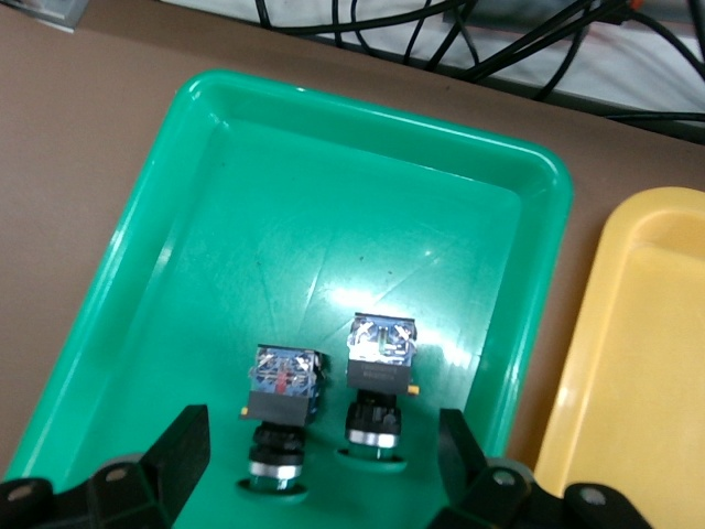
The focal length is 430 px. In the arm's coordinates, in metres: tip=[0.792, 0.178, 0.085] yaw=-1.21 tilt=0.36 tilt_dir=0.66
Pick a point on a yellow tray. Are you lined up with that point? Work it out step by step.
Yellow tray: at (625, 430)
Going straight down, the gripper lands at: (347, 406)
Error right in the image ≈ 0.147 m
Error up in the image ≈ -0.016 m
Image right, in the arm's axes = (cos(yaw), sin(yaw)) = (cos(-1.21), sin(-1.21)) = (0.353, -0.936)
Image up, in the arm's axes = (-sin(yaw), cos(yaw)) = (0.936, 0.353)
Move = error right × image right + error up × image up = 0.147 × (0.353, -0.936) + (-0.016) × (0.936, 0.353) = (0.037, -0.143) m
Target = tip + move = (0.792, 0.178) + (0.037, -0.143) = (0.829, 0.035) m
Distance to move = √(0.037² + (-0.143)²) = 0.148 m
Lined up (within 0.02 m)? 0.148 ≥ 0.02, so no
